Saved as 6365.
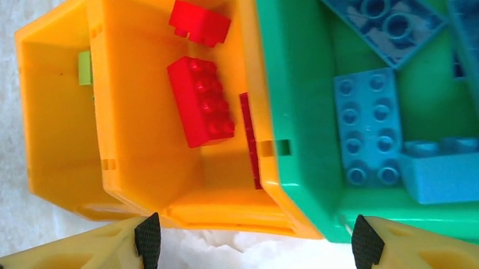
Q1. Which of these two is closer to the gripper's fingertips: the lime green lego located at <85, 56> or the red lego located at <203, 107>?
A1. The red lego.

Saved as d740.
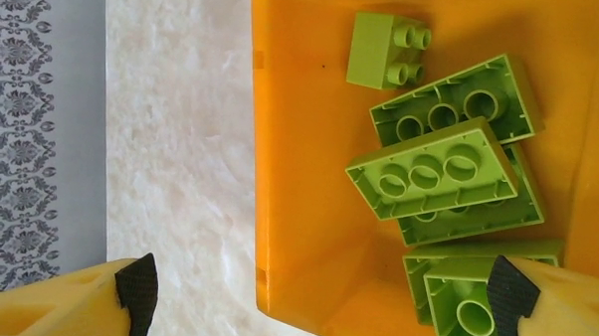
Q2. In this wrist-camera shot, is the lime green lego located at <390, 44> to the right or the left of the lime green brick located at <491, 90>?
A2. Left.

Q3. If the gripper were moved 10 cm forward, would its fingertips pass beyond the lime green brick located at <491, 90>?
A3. Yes.

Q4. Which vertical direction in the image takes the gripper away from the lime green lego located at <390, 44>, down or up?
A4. Down.

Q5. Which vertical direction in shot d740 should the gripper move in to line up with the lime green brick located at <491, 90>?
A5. Up.

